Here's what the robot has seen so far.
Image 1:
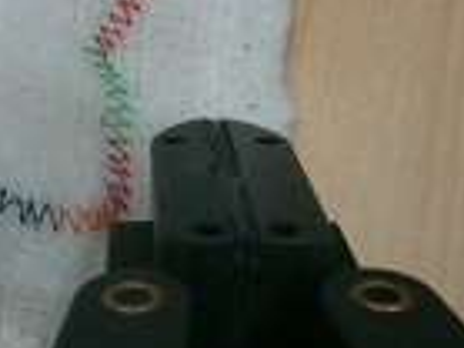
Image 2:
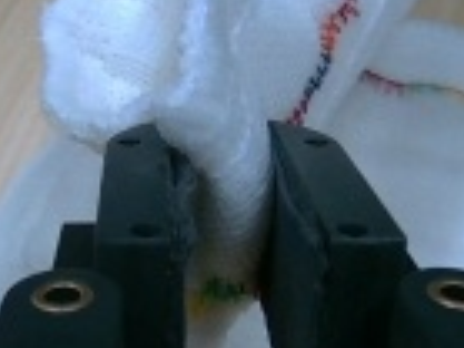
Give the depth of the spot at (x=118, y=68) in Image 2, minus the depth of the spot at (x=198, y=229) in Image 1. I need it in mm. 26 mm
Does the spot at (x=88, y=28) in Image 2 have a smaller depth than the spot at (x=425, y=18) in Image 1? yes
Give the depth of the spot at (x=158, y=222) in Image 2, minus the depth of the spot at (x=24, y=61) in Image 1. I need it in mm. -36 mm
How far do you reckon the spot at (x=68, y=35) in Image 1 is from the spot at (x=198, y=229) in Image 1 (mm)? about 52 mm
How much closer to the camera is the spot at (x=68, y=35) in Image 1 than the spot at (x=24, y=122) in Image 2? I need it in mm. 96 mm
